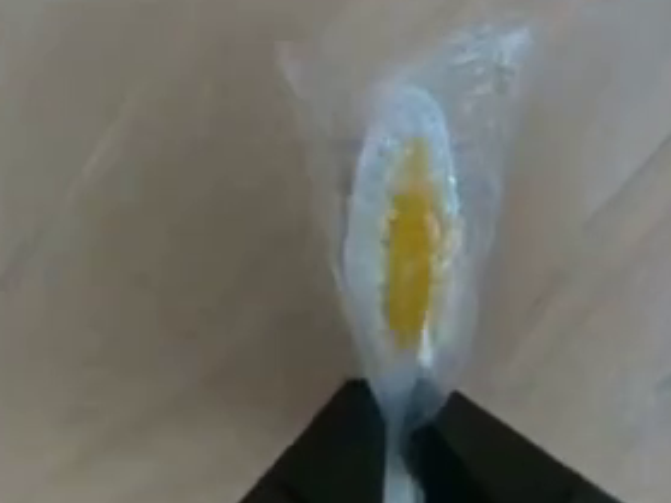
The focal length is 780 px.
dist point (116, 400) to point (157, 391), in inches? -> 0.2
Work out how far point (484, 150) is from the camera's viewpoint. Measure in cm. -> 10.4
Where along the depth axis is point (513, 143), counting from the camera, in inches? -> 4.1
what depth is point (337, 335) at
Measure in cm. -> 10.6
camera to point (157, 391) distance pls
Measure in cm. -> 10.2
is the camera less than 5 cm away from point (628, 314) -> no
